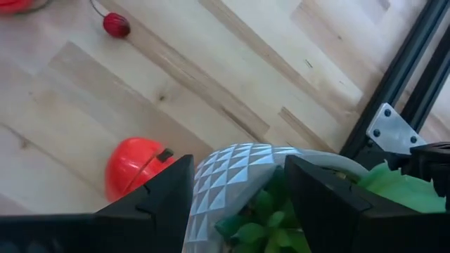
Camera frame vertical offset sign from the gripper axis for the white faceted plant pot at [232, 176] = down
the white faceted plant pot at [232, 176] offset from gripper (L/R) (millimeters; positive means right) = -6
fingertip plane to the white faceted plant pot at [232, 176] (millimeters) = 17
